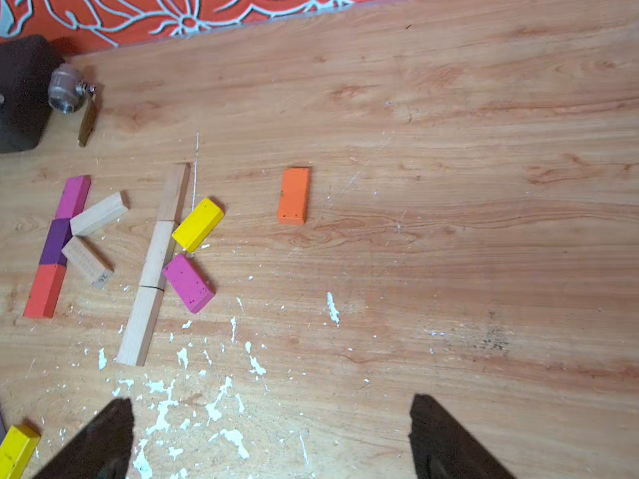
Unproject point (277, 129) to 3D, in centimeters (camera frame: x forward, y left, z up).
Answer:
(42.9, 5.7, 13.6)

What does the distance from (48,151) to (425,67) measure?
0.566 meters

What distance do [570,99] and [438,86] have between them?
0.430 feet

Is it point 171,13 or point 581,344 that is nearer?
point 581,344

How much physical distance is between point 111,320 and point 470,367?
0.367 m

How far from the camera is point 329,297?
0.341m

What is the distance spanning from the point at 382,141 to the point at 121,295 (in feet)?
1.152

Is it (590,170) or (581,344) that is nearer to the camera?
(581,344)

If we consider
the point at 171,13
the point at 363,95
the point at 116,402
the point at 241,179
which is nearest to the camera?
the point at 116,402

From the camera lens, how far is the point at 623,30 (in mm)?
422

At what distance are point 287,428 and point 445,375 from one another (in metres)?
0.143

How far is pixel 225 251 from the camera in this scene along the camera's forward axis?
0.372 m

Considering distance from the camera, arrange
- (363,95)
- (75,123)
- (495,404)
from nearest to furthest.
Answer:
1. (495,404)
2. (363,95)
3. (75,123)

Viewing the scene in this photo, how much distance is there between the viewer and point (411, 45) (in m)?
0.453

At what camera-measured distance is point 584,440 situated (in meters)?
0.285

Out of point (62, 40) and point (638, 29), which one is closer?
point (638, 29)

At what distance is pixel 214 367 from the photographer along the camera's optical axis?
0.326 metres

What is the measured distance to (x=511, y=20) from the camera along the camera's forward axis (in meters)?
0.449

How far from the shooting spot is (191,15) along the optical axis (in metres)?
0.522

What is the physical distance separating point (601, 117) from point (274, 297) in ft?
1.241

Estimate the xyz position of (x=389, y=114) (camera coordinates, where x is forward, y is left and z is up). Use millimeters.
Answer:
(415, -81, 142)

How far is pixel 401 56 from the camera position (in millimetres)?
449

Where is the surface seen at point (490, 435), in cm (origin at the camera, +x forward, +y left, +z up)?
(29.0, -13.1, -14.3)
